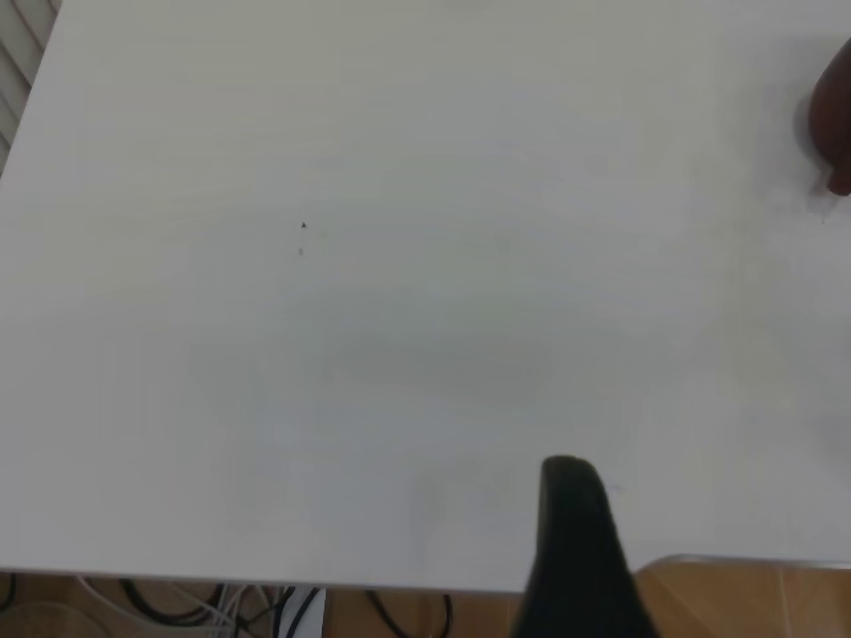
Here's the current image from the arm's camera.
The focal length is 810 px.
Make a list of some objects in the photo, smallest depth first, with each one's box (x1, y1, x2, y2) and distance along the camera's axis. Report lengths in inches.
- black cable: [120, 580, 223, 627]; 53.9 in
- white cable: [222, 585, 247, 627]; 54.0 in

